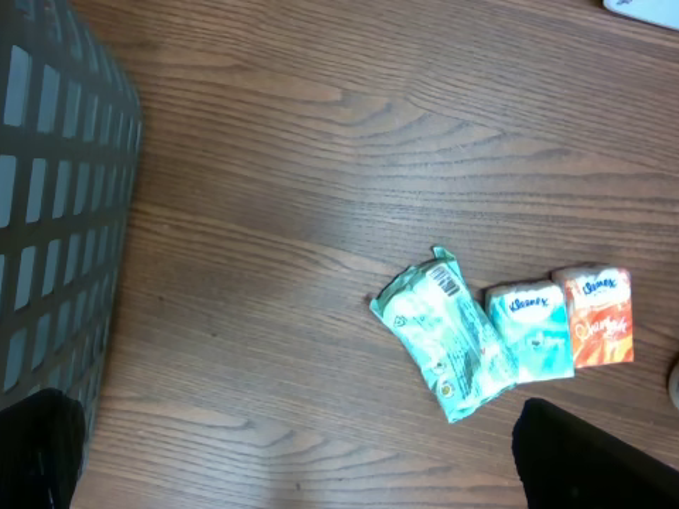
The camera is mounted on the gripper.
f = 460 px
[INFO] the teal foil packet at pixel (426,308) grasp width (cm): 6
[INFO] camera range to the teal foil packet at pixel (426,308) (cm): 36
[INFO] the teal foil packet at pixel (426,308) end-to-end length (cm): 12
